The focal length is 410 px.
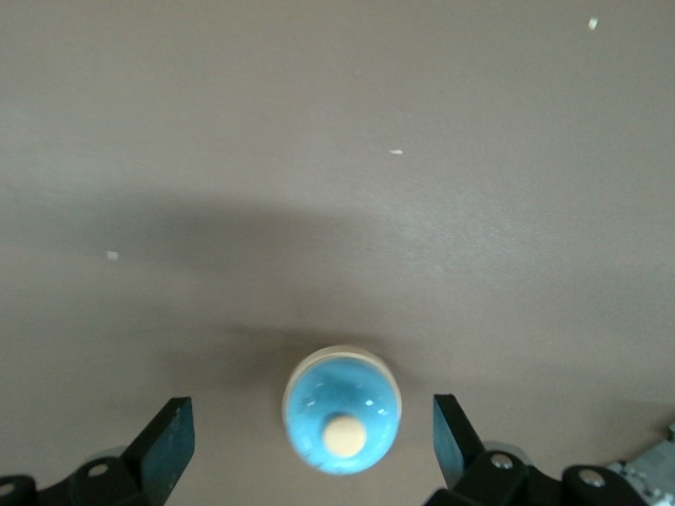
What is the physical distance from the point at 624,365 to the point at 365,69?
22.5 centimetres

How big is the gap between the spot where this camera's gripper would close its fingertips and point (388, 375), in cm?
6.8

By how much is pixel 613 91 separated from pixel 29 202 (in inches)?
13.03

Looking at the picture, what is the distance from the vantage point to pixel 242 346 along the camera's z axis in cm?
23.1

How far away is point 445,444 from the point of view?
0.131m

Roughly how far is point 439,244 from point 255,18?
15.9cm

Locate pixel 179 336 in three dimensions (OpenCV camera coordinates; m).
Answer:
(-0.091, 0.047, 0.230)

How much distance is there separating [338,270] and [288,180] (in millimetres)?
57

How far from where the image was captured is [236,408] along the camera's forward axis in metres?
0.233

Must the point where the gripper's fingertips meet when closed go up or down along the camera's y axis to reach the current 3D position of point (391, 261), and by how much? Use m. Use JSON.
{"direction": "up", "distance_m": 0.056}

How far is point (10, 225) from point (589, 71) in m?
0.333

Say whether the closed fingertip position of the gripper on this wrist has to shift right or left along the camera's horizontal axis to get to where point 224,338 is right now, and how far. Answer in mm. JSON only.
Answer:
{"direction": "left", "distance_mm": 55}

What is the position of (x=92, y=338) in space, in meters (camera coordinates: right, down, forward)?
(-0.140, 0.048, 0.229)

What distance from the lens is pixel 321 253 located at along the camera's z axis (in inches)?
9.00

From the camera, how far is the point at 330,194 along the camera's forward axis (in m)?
0.227

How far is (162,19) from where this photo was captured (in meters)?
0.220

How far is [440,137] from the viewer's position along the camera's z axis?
22.6 cm

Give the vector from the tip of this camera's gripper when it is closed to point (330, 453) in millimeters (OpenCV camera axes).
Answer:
(6, 37, 34)

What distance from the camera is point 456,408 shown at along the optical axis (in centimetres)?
13.5

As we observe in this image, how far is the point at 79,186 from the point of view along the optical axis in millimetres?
224

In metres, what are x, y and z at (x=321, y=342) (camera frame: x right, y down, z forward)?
(-0.011, 0.050, 0.232)

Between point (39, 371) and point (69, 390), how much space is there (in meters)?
0.020
